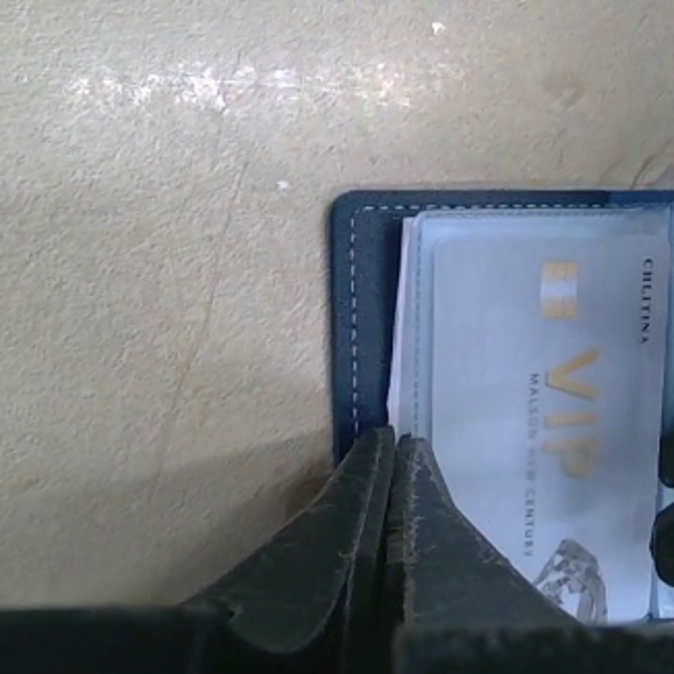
(1) With respect to the gripper, is the silvery VIP credit card @ 546,364 located on the left or on the right?
Solution: Right.
(2) i need the depth for the silvery VIP credit card @ 546,364
(in m)
Solution: Roughly 0.159 m.
